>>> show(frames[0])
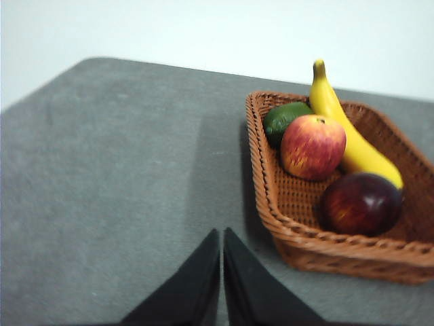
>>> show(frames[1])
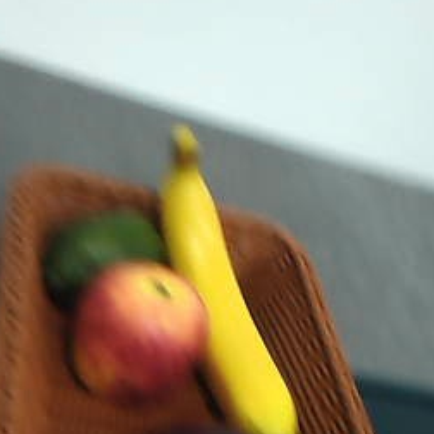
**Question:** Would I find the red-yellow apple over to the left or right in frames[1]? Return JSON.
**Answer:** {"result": "left"}

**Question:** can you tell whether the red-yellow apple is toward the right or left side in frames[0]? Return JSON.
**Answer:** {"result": "right"}

